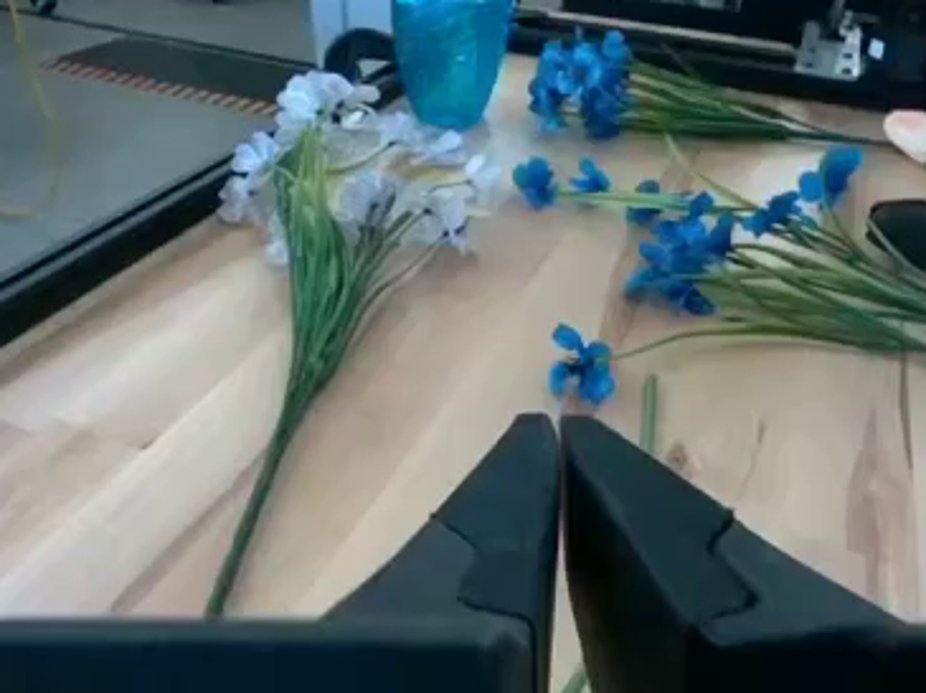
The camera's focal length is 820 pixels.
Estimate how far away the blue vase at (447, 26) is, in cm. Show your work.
Actual size ≈ 7.8 cm
Edge pixels: (394, 26), (508, 26)
Size in pixels = 508 - 394 = 114 px
Distance = focal length · actual size / size in pixels = 820 · 7.8 / 114 = 56.1 cm
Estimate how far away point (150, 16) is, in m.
4.020
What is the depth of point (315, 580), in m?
0.253
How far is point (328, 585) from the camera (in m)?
0.252
